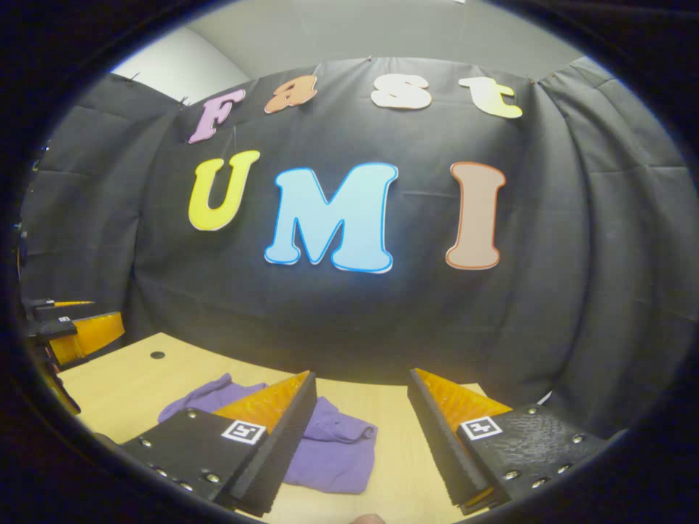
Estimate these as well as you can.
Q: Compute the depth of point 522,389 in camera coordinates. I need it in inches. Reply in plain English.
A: Point 522,389 lies at roughly 17.8 in from the camera.
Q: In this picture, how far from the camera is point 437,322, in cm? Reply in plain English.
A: From where the picture was taken, point 437,322 is about 54.7 cm away.
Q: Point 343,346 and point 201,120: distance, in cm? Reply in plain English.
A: The real-world distance between point 343,346 and point 201,120 is approximately 122.4 cm.
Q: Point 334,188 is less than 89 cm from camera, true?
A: Yes.
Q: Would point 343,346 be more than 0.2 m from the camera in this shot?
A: Yes.
